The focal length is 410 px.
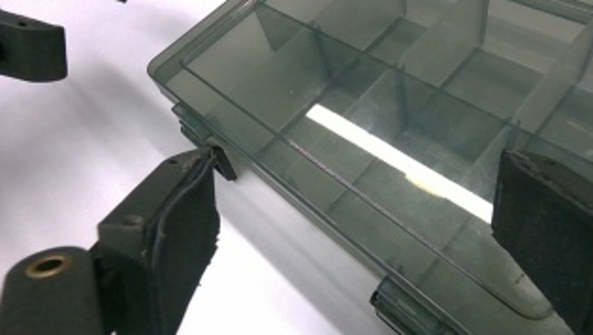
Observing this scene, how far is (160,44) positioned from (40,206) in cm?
12.6

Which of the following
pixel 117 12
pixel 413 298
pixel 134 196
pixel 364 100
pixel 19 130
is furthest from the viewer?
pixel 117 12

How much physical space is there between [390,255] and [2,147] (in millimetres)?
265

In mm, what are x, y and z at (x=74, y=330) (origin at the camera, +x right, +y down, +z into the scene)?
(-27, 20, 52)

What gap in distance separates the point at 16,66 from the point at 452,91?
0.595 feet

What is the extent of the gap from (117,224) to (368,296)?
0.378ft

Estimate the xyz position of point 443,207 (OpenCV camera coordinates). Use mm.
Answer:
(46, 13, 127)

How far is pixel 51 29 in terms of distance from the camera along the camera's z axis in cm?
14.0

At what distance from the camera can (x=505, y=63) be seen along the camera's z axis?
19.3 centimetres

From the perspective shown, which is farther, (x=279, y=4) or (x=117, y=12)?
(x=117, y=12)

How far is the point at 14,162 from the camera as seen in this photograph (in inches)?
10.23

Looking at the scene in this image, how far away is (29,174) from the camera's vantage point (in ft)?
0.822

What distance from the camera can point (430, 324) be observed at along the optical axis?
112 mm

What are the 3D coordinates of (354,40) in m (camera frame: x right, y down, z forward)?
(0.031, -0.067, 0.210)

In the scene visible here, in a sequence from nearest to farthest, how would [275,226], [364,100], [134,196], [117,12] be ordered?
[134,196] < [364,100] < [275,226] < [117,12]

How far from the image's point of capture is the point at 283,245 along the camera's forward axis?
0.589 feet

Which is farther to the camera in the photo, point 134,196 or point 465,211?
point 465,211

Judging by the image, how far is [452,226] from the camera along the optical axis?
0.122 m

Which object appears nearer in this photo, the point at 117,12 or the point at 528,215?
the point at 528,215

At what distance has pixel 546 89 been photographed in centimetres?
14.4

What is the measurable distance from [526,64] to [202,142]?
15.7 centimetres

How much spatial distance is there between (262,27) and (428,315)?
0.145 m

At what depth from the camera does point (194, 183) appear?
0.084m
